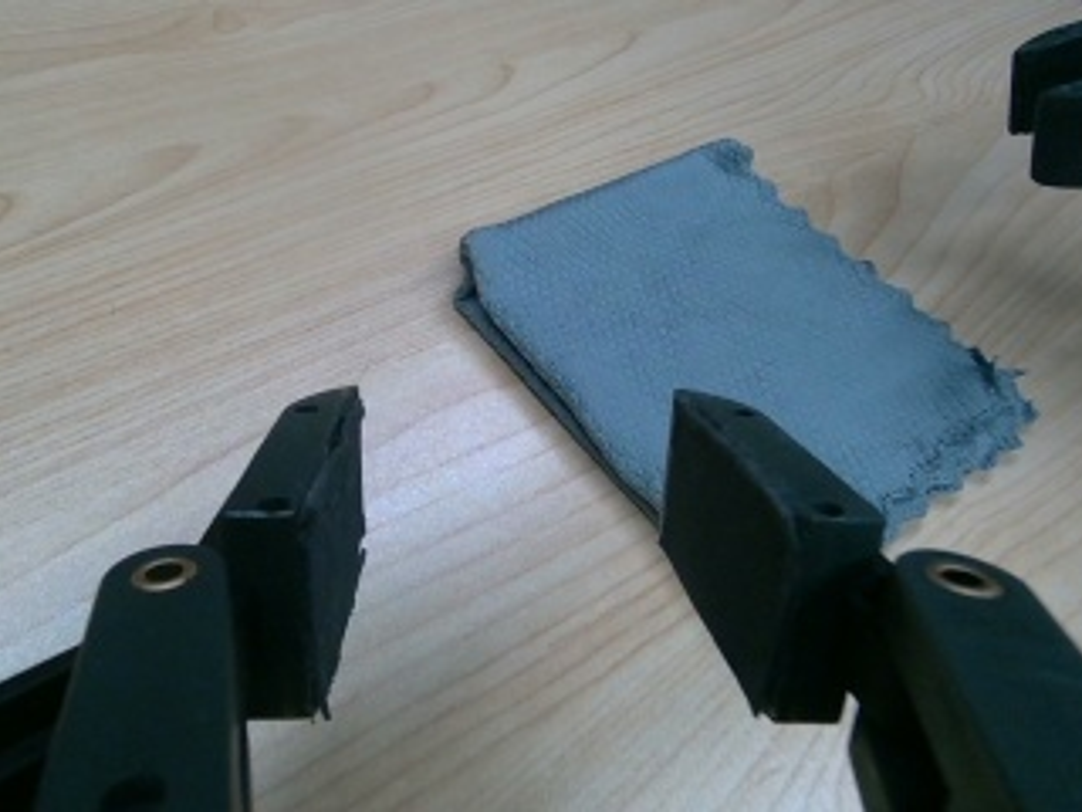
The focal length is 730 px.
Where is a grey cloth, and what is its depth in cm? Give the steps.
Pixel: (664, 285)
Opposite edges: (548, 206), (917, 514)
Span in the image = √((917 − 548)² + (514 − 206)²) = 481 px
True span ≈ 12.0 cm
Distance = focal length × true span ÷ span in the image = 730 × 12.0 ÷ 481 = 18.2 cm
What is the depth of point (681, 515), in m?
0.09
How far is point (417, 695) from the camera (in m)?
0.14
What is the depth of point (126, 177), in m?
0.20
